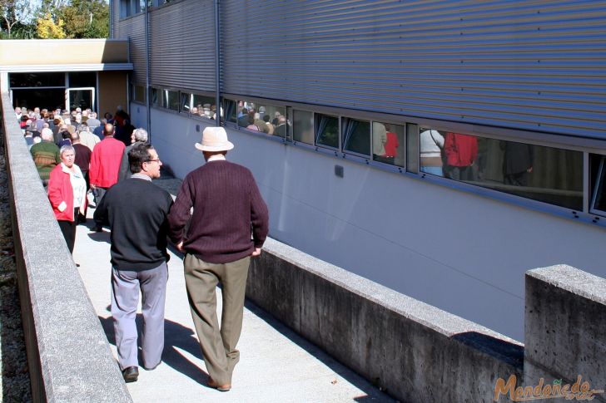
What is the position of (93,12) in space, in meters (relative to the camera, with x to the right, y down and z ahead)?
(-17.18, -15.51, 71.31)

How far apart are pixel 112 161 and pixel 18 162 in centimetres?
167

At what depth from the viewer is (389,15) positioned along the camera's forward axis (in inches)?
424

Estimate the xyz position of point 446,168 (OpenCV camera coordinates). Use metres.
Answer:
(1.58, -0.37, 9.59)

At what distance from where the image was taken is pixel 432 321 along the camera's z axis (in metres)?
5.29

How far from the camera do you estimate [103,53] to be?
31766mm

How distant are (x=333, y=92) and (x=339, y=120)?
42 cm

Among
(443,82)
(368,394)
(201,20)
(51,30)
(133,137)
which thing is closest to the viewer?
(368,394)

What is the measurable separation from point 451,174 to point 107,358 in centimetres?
677

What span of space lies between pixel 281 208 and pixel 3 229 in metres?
4.97

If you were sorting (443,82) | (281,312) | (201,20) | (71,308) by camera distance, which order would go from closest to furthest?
(71,308) → (281,312) → (443,82) → (201,20)

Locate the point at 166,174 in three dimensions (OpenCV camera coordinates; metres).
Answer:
(-4.01, -0.81, 25.59)

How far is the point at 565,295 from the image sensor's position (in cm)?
395

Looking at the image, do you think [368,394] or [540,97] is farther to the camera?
[540,97]

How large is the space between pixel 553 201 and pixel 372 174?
12.6ft

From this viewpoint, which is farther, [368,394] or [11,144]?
[11,144]

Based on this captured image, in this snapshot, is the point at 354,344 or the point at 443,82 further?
the point at 443,82

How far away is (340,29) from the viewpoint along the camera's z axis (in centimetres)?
1220

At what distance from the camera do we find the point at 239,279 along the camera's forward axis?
5895mm

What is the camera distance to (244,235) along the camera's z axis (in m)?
5.82

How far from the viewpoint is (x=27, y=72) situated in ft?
105

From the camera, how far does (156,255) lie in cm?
616

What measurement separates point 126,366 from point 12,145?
26.8 feet
